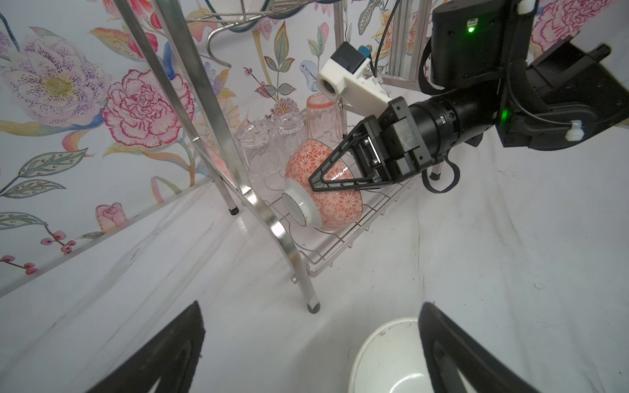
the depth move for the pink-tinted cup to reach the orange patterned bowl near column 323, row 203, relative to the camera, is closer
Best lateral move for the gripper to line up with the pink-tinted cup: right.
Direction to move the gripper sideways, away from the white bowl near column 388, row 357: left.
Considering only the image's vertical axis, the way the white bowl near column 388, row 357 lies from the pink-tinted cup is down.
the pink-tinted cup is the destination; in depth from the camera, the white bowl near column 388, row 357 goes farther
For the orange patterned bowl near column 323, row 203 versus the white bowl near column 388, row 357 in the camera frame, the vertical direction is up.
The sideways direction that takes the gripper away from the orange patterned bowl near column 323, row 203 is left.
